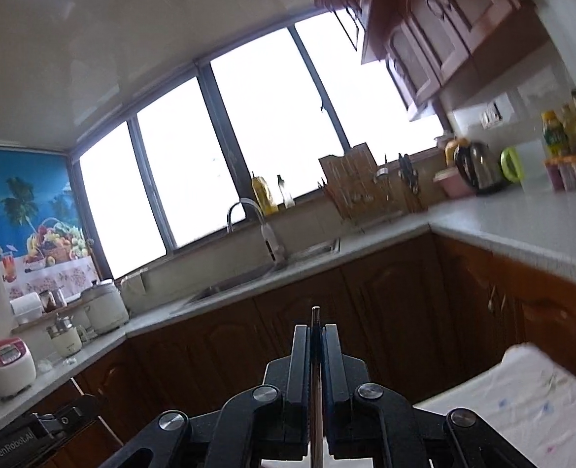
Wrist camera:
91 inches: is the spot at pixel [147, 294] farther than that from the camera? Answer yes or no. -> No.
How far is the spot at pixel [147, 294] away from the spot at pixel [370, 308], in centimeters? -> 146.1 centimeters.
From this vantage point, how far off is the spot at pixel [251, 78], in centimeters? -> 178.9 centimeters.
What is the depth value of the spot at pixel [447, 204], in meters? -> 1.221 meters.
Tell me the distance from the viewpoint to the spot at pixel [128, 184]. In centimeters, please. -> 199.3 centimeters.
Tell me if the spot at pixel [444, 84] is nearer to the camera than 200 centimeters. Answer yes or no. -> Yes.
